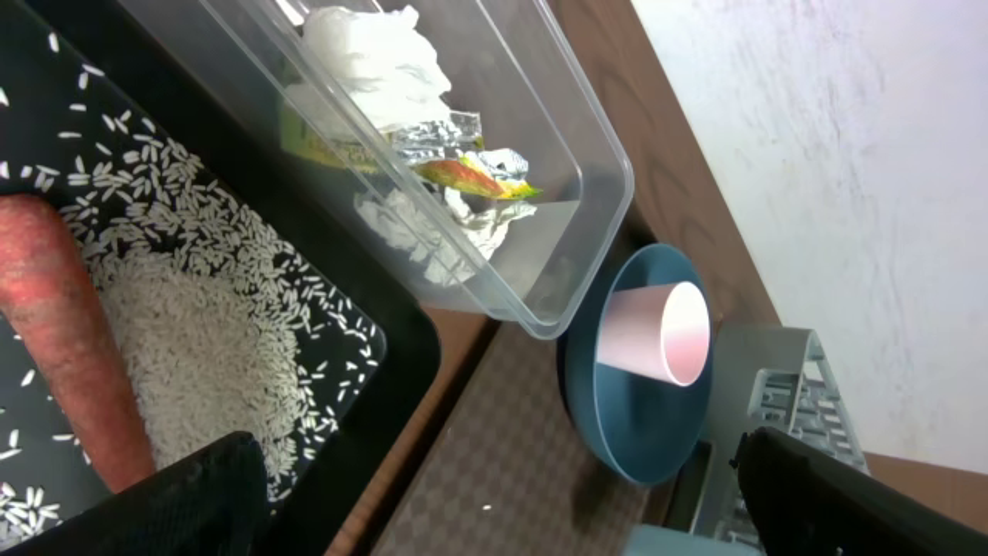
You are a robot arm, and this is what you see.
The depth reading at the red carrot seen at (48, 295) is 6.8 inches.
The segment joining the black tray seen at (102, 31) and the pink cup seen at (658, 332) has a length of 13.4 inches.
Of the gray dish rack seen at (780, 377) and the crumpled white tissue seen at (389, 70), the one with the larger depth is the gray dish rack.
